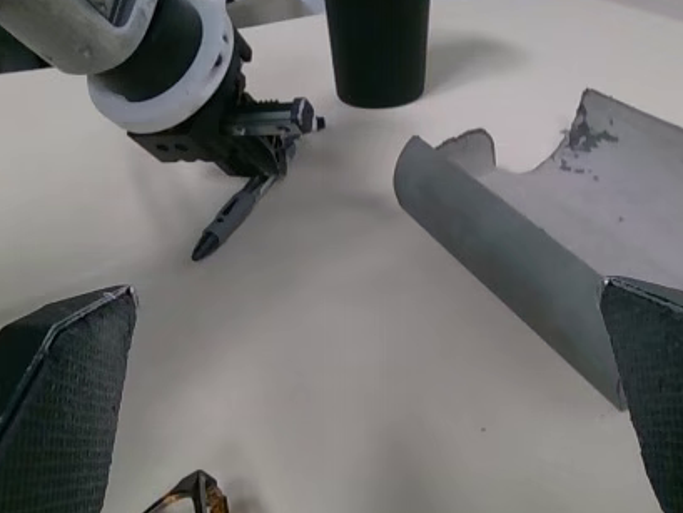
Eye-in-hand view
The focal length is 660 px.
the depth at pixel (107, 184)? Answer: Somewhere near 37.1 cm.
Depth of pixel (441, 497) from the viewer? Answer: 18.6 cm, roughly.
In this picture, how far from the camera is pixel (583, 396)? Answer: I'd say 21.4 cm.
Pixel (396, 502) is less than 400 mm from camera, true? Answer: yes
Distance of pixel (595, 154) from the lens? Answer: Pixel (595, 154) sits about 33.5 cm away.
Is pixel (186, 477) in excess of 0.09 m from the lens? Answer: yes
